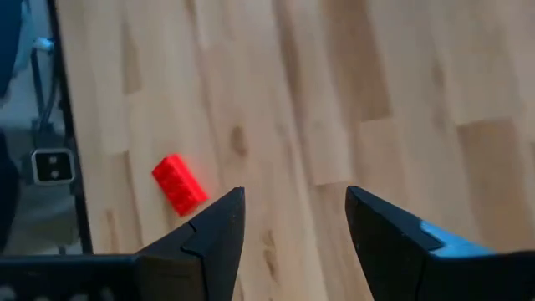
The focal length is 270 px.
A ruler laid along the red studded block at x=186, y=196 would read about six centimetres.
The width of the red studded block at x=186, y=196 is four centimetres.
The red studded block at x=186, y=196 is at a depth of twenty-nine centimetres.
